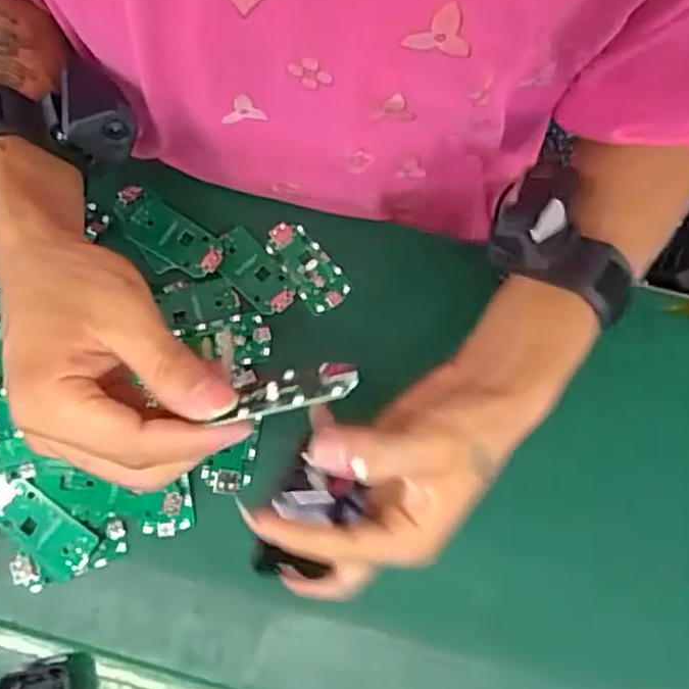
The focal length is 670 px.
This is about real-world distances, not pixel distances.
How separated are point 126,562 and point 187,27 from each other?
0.282 metres

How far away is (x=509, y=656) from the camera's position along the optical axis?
40.0 cm

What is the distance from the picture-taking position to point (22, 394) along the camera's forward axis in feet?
0.787

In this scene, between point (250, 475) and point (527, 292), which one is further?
point (250, 475)

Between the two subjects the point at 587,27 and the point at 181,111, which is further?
the point at 181,111

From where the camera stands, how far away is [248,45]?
11.27 inches

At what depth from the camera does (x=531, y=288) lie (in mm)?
355

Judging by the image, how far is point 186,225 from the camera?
16.88 inches

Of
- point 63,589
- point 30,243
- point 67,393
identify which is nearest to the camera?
point 67,393

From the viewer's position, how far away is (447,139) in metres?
0.368

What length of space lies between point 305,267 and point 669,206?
21.1cm

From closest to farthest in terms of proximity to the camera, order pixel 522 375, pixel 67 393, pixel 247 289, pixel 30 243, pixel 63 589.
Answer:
pixel 67 393
pixel 30 243
pixel 522 375
pixel 63 589
pixel 247 289

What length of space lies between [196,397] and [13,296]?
0.276 ft

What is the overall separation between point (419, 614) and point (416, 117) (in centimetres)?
27.8

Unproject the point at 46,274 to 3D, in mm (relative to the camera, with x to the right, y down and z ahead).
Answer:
(-119, -28, 263)

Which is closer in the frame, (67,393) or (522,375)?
(67,393)

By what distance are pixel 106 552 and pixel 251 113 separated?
0.838 ft

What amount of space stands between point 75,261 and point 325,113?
137 mm

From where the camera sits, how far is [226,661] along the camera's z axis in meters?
0.371

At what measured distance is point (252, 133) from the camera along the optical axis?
1.167 feet

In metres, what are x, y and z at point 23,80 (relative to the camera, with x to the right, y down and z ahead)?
(-0.168, -0.138, 0.344)

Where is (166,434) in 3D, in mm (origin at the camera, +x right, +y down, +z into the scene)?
(-66, 33, 245)

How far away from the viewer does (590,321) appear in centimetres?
35.1
